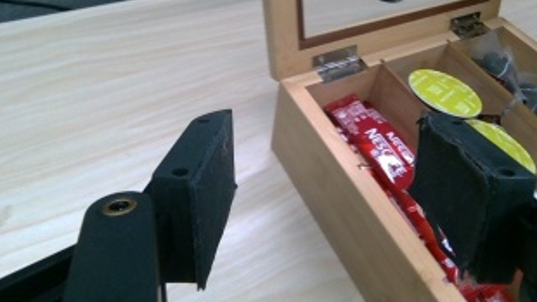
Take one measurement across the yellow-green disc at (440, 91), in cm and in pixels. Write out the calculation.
Physical span ≈ 5.3 cm
Opposite edges: (409, 75), (480, 111)
Span in pixels = √((480 − 409)² + (111 − 75)²) = 80 px
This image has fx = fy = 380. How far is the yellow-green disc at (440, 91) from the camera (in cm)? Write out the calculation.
Distance from the camera = focal length × physical span / span in pixels = 380 × 5.3 / 80 = 25.2 cm
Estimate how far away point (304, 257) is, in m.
0.249
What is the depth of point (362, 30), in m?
0.273
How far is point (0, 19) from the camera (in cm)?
131.0
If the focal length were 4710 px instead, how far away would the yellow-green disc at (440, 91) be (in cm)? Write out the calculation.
Distance from the camera = focal length × physical span / span in pixels = 4710 × 5.3 / 80 = 312.0 cm
